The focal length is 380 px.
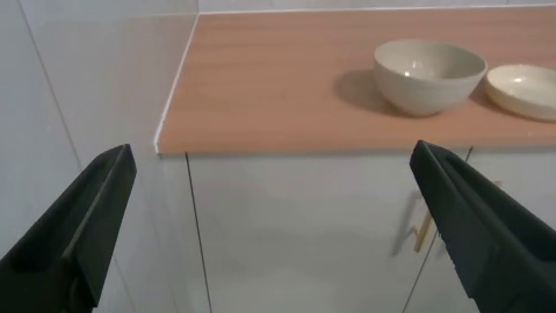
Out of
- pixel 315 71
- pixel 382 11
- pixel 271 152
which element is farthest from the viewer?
pixel 382 11

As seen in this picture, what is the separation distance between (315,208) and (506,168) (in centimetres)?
22.9

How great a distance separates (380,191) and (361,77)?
0.200m

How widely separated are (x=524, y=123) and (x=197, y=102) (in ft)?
1.296

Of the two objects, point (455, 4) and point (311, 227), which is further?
point (455, 4)

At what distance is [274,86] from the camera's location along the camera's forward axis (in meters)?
0.549

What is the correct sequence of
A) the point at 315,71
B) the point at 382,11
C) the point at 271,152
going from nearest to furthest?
1. the point at 271,152
2. the point at 315,71
3. the point at 382,11

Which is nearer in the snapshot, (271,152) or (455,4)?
(271,152)

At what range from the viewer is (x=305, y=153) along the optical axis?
1.426 feet

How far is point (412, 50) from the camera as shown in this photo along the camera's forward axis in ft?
1.805

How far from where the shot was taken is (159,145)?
437 mm

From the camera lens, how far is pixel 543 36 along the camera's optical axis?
2.373 feet

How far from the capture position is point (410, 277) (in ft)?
1.891

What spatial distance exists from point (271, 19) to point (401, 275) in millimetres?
535

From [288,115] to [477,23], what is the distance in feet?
1.692

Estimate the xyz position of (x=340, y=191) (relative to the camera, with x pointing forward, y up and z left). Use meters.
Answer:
(0.471, -0.044, -0.076)

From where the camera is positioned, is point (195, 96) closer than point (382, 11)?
Yes

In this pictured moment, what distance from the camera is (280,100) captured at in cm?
51.4

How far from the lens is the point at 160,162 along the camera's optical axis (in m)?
0.451

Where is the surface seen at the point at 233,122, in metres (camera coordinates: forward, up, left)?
(0.465, 0.042, 0.055)

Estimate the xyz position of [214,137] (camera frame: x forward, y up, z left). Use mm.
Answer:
(440, 22, 75)

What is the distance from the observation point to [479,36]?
724 millimetres

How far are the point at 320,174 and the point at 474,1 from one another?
631 mm
